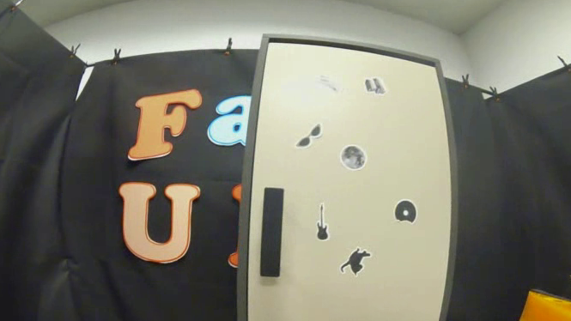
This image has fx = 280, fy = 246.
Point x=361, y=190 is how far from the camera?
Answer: 45cm
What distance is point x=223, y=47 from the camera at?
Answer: 123cm
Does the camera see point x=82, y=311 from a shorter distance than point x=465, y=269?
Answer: yes
